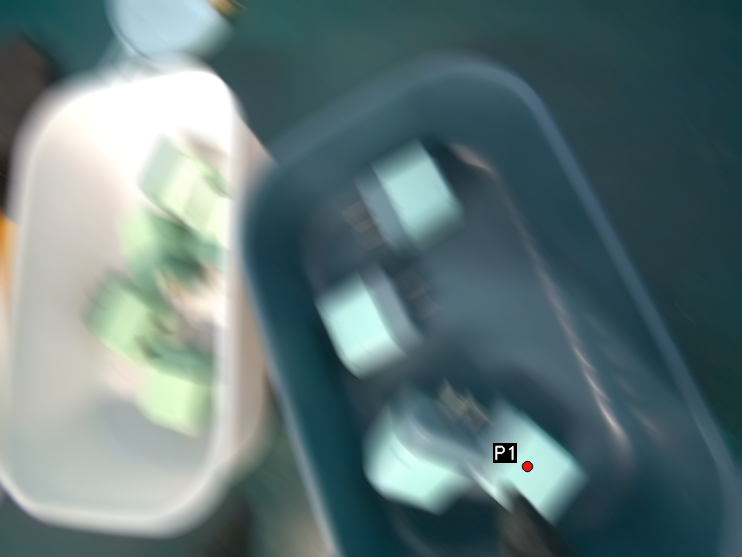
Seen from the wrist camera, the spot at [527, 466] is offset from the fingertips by 8 centimeters right.
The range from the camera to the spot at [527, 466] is 19 centimeters.
